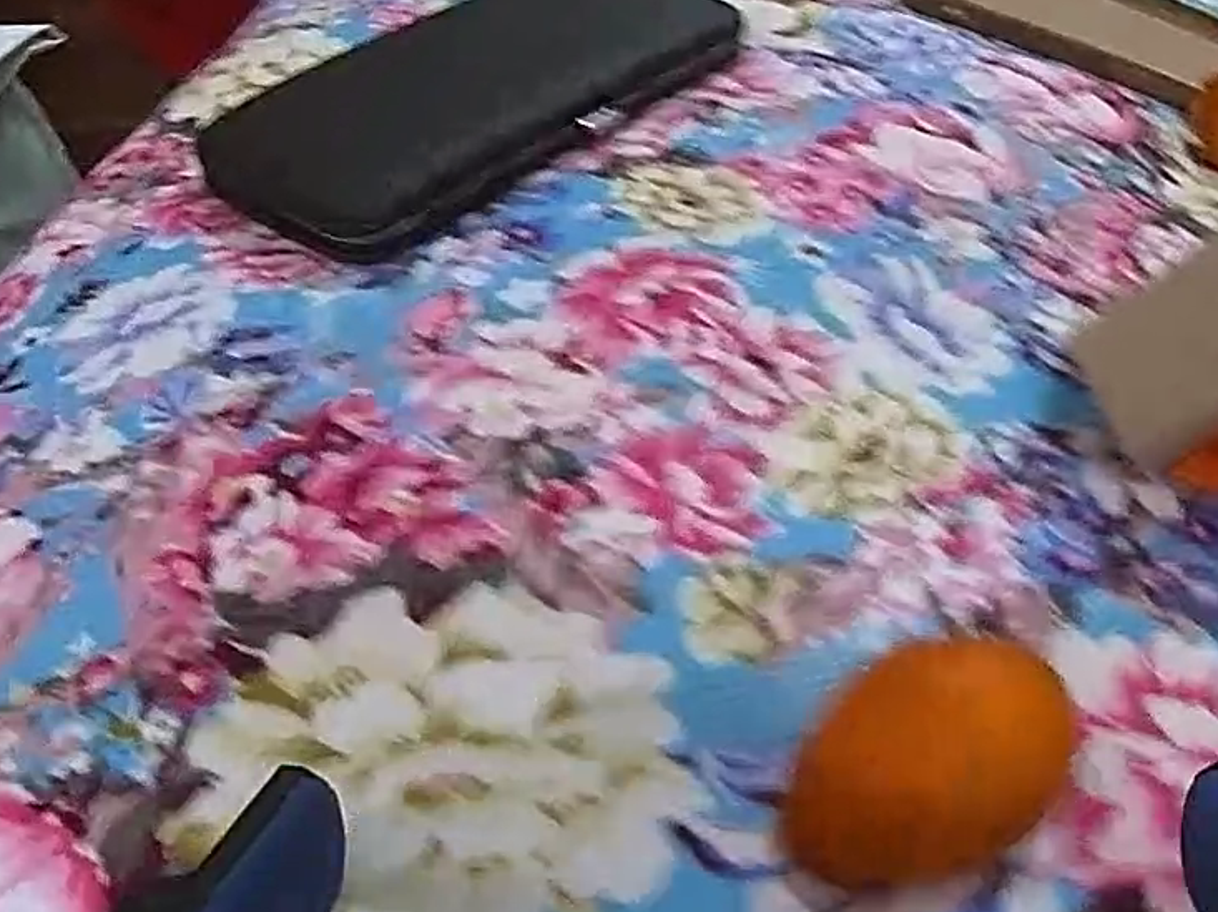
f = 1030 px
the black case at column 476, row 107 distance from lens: 9.2 in
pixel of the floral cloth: column 426, row 497
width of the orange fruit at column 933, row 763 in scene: 1.5 in
